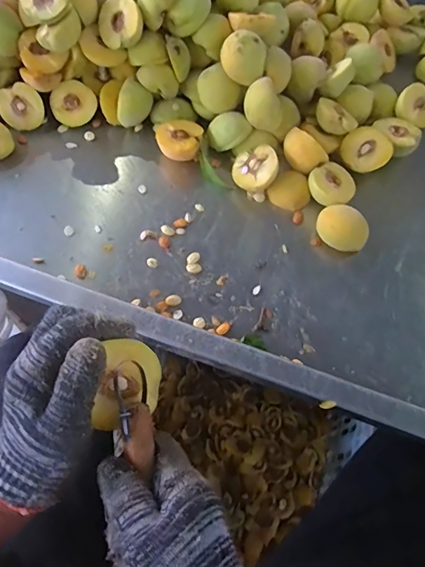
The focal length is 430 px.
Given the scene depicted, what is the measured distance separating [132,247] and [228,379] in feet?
1.287

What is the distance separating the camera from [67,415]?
0.259 meters

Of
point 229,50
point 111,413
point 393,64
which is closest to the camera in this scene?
point 111,413

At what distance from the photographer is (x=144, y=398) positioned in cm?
29.6

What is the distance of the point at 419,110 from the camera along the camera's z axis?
608 millimetres

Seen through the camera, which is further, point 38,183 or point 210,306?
point 38,183

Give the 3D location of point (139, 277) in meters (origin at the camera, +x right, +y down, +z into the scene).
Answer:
(-0.087, -0.007, 0.511)

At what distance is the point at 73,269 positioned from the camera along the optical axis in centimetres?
51.3

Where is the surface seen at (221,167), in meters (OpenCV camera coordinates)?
(0.013, -0.160, 0.596)

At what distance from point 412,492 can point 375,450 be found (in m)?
0.065

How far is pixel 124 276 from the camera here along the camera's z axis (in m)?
0.511

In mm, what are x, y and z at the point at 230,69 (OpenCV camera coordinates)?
(23, -271, 547)

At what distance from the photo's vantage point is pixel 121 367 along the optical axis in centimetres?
29.3

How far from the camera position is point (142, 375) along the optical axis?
0.977 ft

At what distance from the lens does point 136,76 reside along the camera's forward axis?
0.594 metres

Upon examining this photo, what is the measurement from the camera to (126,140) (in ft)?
2.062

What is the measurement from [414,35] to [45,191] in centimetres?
61.6

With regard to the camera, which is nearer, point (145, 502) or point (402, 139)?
point (145, 502)

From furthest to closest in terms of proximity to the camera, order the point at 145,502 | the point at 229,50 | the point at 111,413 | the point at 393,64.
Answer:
the point at 393,64, the point at 229,50, the point at 111,413, the point at 145,502

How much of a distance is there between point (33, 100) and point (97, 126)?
90 mm

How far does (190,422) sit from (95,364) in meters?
0.520

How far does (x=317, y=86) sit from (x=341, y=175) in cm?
13.1
